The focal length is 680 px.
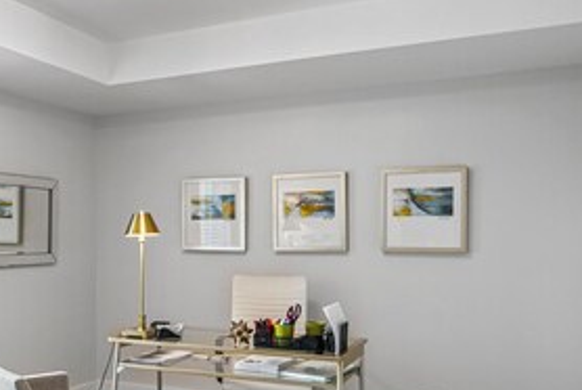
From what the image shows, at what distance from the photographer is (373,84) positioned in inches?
190

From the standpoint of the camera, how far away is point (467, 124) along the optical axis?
15.3 ft

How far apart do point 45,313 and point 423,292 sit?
2686 millimetres

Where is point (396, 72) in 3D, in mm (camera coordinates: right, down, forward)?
(609, -733, 4459)

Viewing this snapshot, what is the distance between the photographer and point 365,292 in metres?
4.78

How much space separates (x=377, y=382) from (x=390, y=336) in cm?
33

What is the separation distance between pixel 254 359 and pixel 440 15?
204 centimetres

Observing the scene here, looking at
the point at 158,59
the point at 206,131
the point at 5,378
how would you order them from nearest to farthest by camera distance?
the point at 5,378 → the point at 158,59 → the point at 206,131

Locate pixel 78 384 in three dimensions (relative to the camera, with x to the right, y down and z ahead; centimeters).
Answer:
(-171, 153, 518)

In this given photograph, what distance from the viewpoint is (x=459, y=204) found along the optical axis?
4.62 meters

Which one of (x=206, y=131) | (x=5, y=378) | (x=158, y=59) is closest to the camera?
(x=5, y=378)

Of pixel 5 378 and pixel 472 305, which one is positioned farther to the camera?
pixel 472 305

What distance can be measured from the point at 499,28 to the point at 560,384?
2163mm

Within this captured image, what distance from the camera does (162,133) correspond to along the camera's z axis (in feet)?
17.5

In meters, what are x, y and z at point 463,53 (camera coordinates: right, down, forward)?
(0.91, -0.76, 4.10)

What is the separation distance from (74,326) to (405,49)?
3.16 m

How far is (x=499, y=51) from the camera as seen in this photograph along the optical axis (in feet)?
13.4

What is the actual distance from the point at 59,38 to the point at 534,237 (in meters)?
3.13

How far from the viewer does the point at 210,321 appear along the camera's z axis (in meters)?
5.14

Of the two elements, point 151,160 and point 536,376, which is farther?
point 151,160

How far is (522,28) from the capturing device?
3.72m

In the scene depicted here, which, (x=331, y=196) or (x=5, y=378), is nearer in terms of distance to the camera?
(x=5, y=378)

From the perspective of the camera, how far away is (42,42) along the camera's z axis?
3822 millimetres
